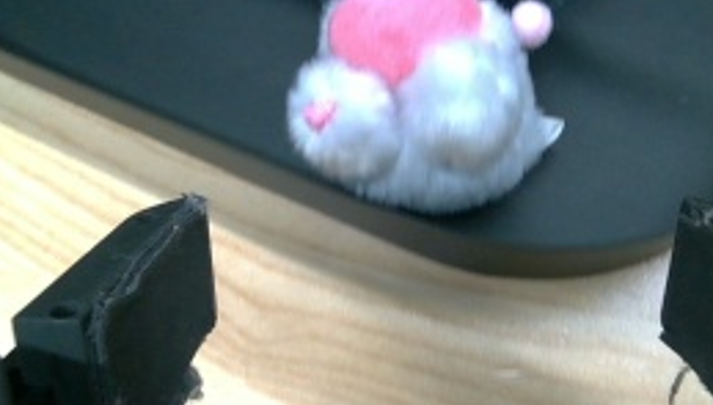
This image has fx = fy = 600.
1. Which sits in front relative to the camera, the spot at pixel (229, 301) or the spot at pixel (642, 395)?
spot at pixel (642, 395)
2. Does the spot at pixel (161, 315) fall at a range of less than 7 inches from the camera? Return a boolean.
True
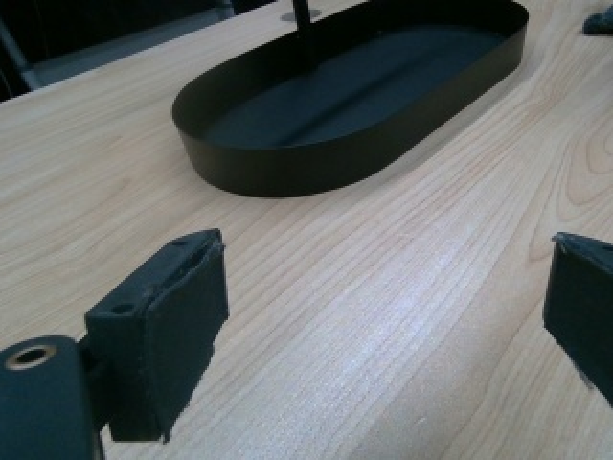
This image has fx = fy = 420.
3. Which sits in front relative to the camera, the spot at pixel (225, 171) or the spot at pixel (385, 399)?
spot at pixel (385, 399)
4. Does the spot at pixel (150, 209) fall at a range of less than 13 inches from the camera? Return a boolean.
True
